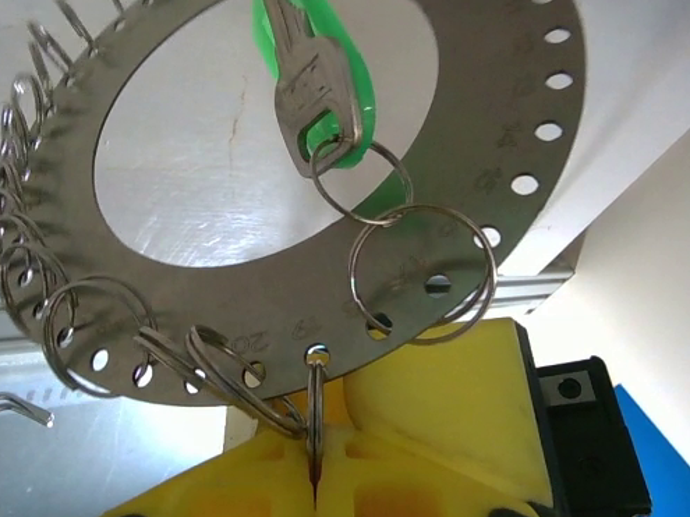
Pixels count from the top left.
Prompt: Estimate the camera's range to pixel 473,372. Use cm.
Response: 9.4 cm

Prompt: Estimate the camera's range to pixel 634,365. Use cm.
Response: 62.4 cm

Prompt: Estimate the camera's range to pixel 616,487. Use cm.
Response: 13.7 cm

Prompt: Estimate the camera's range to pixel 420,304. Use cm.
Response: 9.4 cm

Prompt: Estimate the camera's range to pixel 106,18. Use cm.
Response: 19.4 cm

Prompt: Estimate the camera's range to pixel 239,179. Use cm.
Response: 28.9 cm

